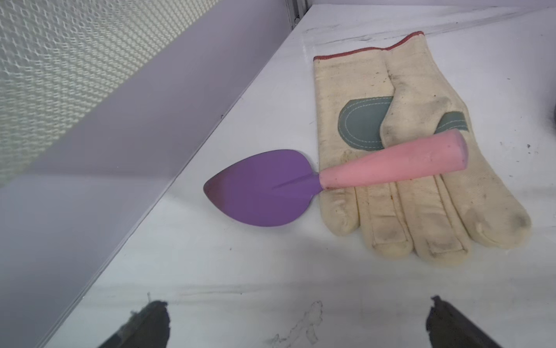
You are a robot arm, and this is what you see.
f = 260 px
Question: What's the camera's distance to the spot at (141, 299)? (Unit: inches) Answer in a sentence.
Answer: The spot at (141, 299) sits 8.7in from the camera.

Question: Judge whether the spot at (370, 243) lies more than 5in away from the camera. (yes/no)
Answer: Yes

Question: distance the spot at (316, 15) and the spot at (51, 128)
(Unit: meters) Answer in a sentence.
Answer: The real-world distance between the spot at (316, 15) and the spot at (51, 128) is approximately 0.398m.

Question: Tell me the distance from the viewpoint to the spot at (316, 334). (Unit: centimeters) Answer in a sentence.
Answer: In camera coordinates, the spot at (316, 334) has a depth of 16.8cm.

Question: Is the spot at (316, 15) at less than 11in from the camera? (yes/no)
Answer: No

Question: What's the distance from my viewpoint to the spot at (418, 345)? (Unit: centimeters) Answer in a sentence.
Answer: The spot at (418, 345) is at a depth of 14.9cm.

